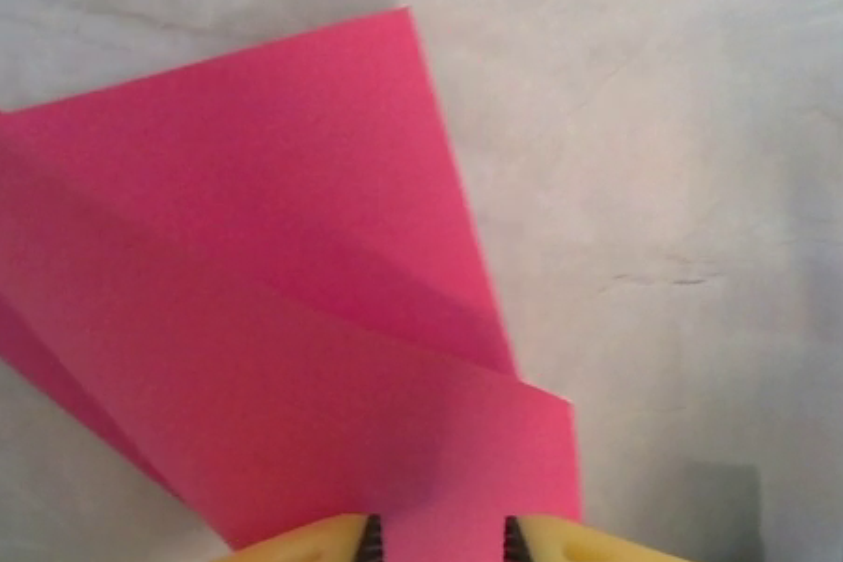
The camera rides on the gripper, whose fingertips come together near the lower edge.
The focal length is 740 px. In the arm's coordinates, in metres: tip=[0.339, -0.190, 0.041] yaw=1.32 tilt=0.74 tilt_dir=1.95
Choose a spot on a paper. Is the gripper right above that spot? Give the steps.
Paper: at (230, 239)
Going straight down, the gripper lands at: (370, 511)
Gap right in the image: about -0.019 m
Gap up in the image: about 0.039 m
Image right, in the arm's axes = (cos(yaw), sin(yaw)) = (cos(1.32), sin(1.32)) = (0.248, 0.969)
Image up, in the arm's axes = (-sin(yaw), cos(yaw)) = (-0.969, 0.248)
Move = gap right * image right + gap up * image up = -0.019 * (0.248, 0.969) + 0.039 * (-0.969, 0.248) = (-0.043, -0.009) m
Goal = tip + move = (0.339, -0.190) + (-0.043, -0.009) = (0.296, -0.199) m
Distance to move = sqrt((-0.043)^2 + (-0.009)^2) = 0.044 m
Lined up (within 0.02 m)? 0.044 >= 0.02, so no
